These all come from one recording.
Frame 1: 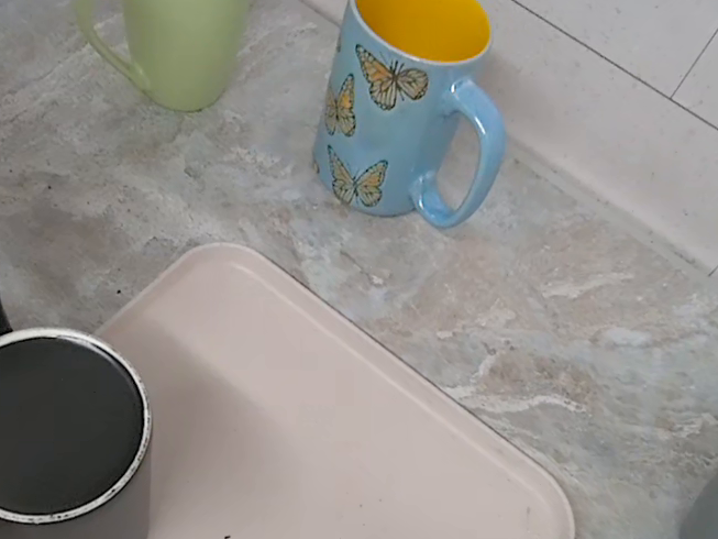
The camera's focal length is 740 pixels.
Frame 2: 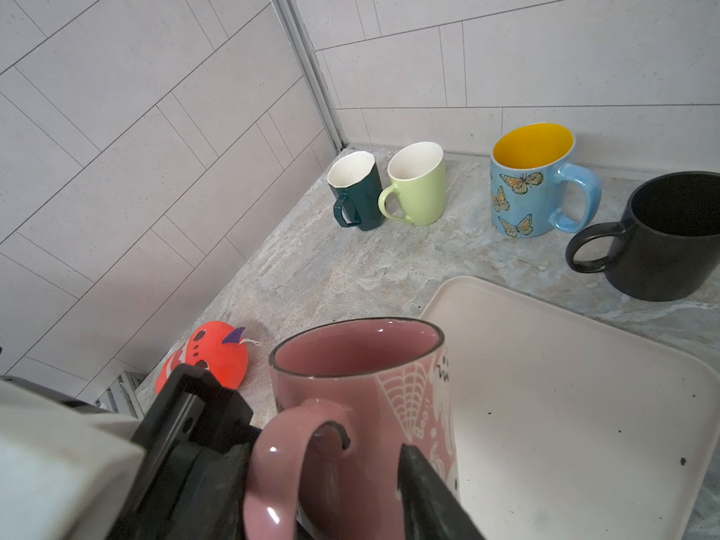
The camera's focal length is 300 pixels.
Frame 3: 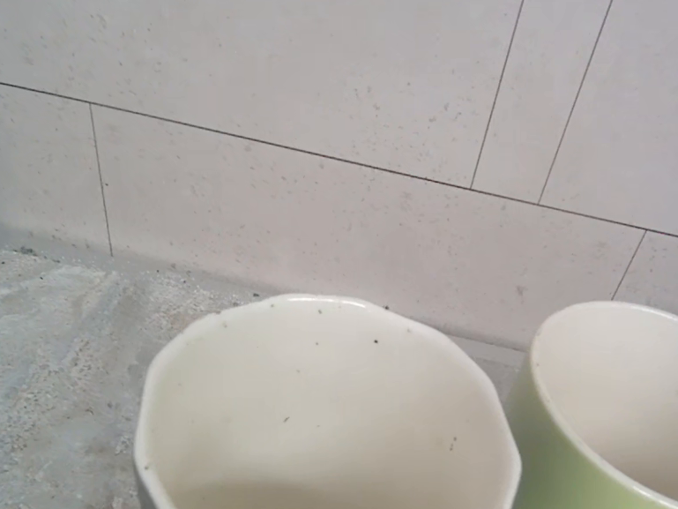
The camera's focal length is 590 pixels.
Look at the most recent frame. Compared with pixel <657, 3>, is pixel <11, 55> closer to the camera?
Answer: no
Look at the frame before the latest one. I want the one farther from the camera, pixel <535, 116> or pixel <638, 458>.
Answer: pixel <535, 116>
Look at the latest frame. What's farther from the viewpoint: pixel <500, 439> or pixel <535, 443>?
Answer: pixel <535, 443>
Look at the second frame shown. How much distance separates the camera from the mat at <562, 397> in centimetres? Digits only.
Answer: 33.7
